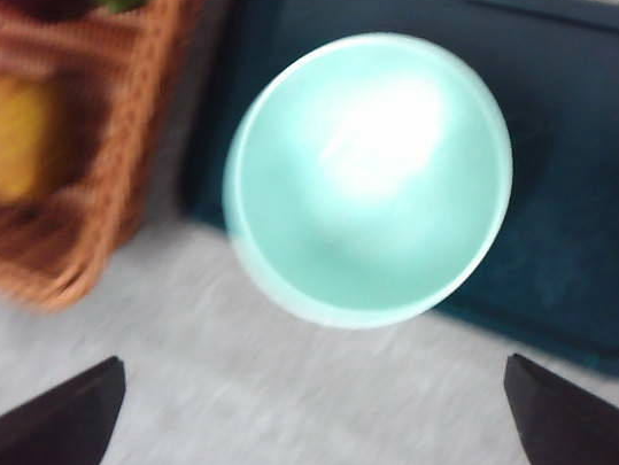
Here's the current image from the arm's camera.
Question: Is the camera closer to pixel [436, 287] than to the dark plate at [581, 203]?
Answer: yes

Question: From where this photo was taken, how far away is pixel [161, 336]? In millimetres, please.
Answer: 314 millimetres

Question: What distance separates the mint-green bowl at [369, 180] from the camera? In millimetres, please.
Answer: 274 millimetres

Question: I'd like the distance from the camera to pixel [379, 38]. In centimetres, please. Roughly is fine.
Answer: 22 centimetres

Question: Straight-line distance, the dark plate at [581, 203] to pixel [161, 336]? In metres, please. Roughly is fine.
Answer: 0.24 metres

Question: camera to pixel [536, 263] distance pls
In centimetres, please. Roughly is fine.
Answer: 25 centimetres

